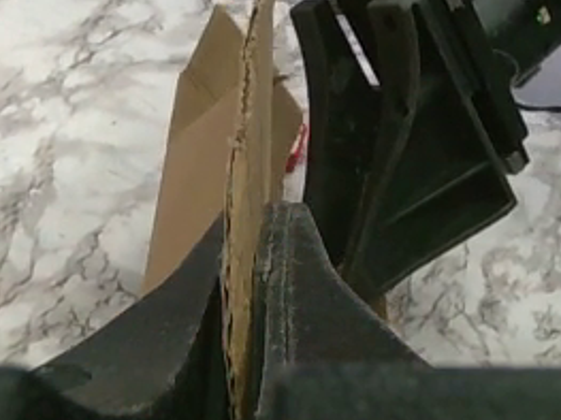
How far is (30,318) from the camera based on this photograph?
39.1cm

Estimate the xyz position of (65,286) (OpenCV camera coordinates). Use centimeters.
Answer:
(-10.4, 3.6, 41.2)

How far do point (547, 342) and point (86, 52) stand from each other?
0.357m

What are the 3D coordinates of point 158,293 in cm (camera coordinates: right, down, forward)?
(-1.4, 1.0, 10.2)

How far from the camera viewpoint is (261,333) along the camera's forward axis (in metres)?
0.092

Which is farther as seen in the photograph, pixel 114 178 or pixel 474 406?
pixel 114 178

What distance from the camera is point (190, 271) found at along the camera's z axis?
4.33 inches

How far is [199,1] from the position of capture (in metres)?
0.696

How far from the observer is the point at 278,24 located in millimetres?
703

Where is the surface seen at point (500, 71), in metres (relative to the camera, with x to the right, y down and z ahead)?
(0.088, -0.056, 0.330)

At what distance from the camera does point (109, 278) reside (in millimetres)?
424

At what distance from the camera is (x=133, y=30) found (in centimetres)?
62.4

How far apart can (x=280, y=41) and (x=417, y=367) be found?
0.661 metres

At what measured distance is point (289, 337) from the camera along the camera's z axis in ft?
0.287

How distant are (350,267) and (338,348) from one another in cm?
24.7

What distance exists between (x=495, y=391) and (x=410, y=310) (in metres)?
0.443

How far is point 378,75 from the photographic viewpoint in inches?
13.00

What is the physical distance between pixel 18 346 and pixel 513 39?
0.824ft

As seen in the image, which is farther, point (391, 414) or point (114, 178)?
point (114, 178)
